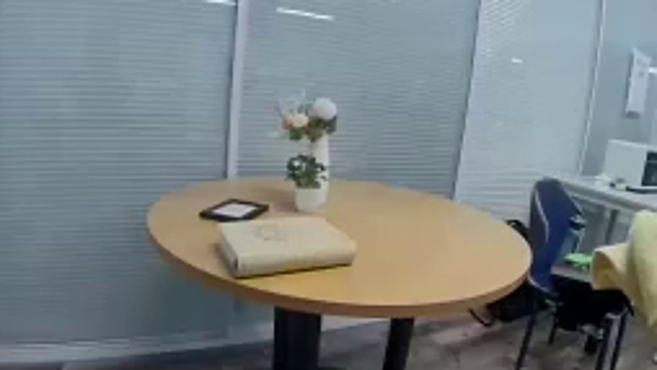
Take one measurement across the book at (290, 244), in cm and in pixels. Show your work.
True size ≈ 22.6 cm
Endpoints: (224, 252), (350, 238)
Size in the image = √((350 − 224)² + (252 − 238)²) = 127 px
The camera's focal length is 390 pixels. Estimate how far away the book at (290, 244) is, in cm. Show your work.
Depth = focal length × true size / size in the image = 390 × 22.6 / 127 = 69.4 cm
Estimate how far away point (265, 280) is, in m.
0.610
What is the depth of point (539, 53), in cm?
198.5
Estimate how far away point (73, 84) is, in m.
1.061
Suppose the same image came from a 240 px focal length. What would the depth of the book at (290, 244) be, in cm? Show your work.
Depth = focal length × true size / size in the image = 240 × 22.6 / 127 = 42.7 cm
